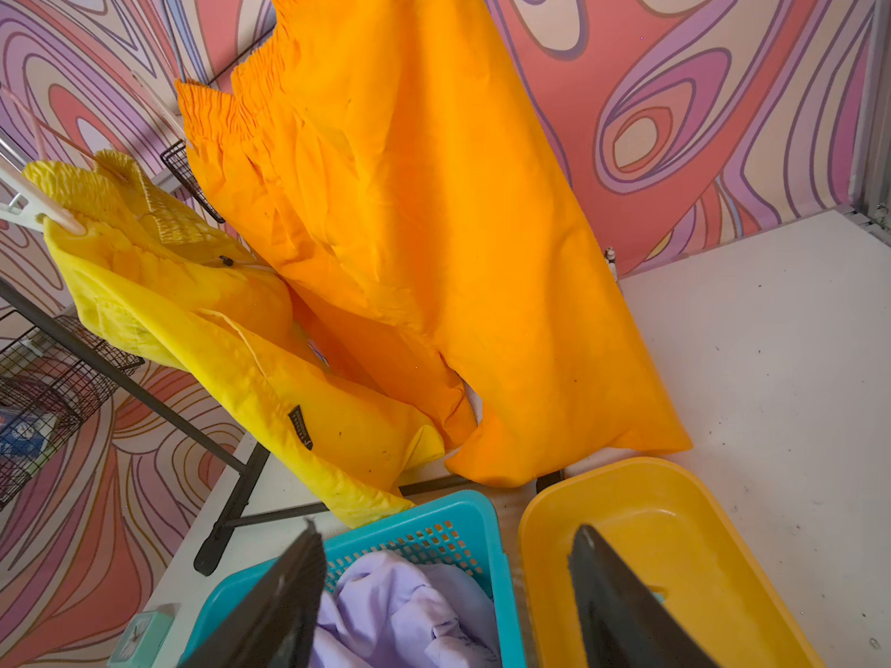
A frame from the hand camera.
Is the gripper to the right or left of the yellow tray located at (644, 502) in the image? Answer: Left.
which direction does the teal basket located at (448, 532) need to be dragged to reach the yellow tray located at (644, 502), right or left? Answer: Right.
